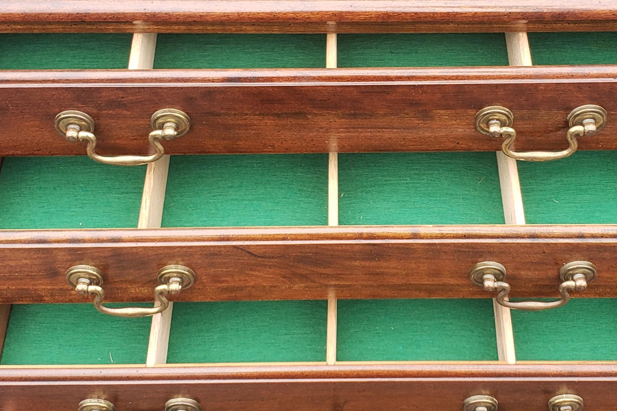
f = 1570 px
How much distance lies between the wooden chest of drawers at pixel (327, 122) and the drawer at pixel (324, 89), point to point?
39 mm
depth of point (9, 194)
1188 mm
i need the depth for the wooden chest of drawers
1086 mm
